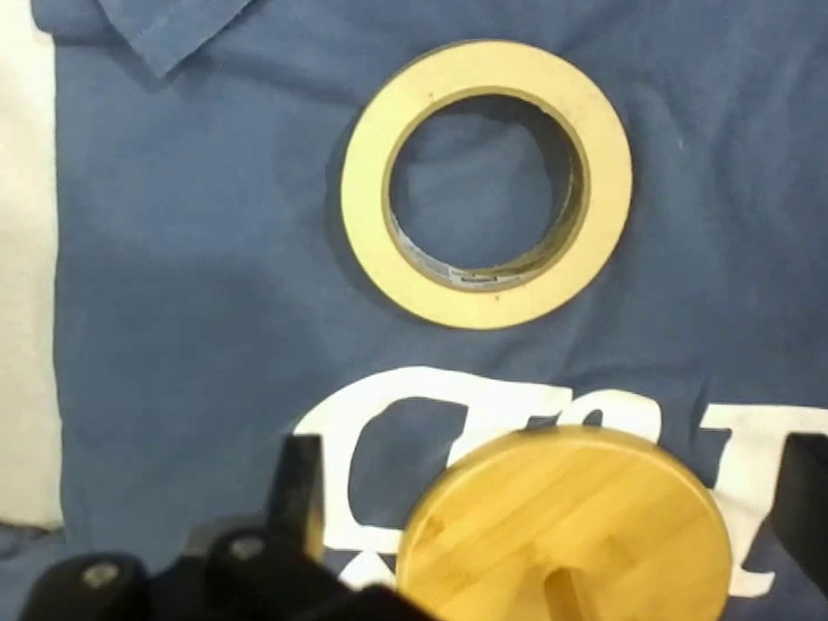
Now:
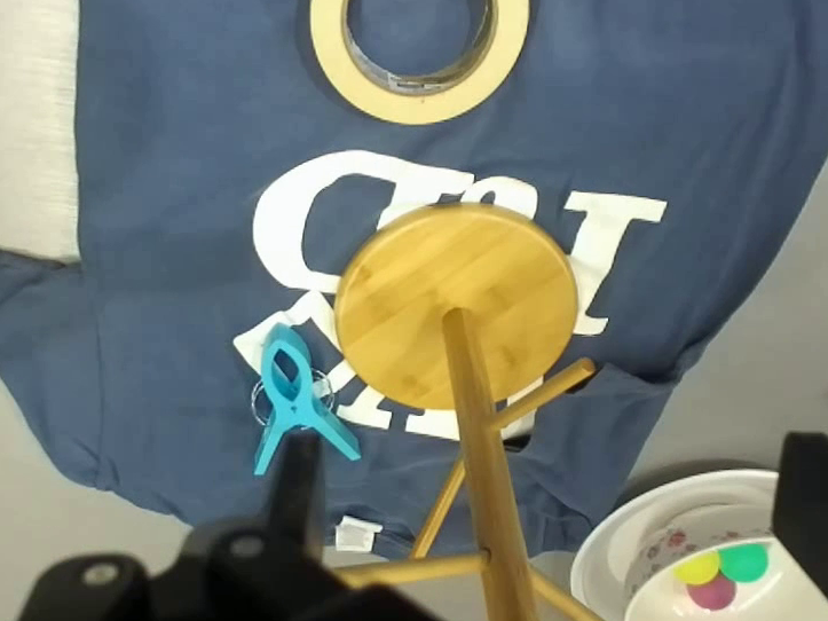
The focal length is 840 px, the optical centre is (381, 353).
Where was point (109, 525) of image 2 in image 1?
out of view
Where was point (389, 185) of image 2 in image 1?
[460, 408]
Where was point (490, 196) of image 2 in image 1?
[596, 416]
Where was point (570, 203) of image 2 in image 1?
[708, 419]
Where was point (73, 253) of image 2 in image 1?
[57, 517]
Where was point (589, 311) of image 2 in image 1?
[746, 563]
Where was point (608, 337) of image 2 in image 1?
[777, 599]
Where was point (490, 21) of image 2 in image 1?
[580, 190]
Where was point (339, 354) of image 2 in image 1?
out of view
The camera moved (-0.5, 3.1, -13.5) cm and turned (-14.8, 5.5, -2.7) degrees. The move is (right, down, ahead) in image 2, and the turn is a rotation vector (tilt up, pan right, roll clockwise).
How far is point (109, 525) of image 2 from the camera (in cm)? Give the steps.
In image 1: out of view, so can't triangulate
Depth by eye ~ 72.3 cm
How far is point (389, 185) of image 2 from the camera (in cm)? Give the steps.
In image 1: (460, 408)
Lens distortion: small
Corrected for the turn = (460, 408) rotated by (14.8, -5.5, 2.7) degrees = (382, 191)
Disparity in x = 382 - 389 = -7 px, too small to triangulate
Depth by eye ~ 53.3 cm
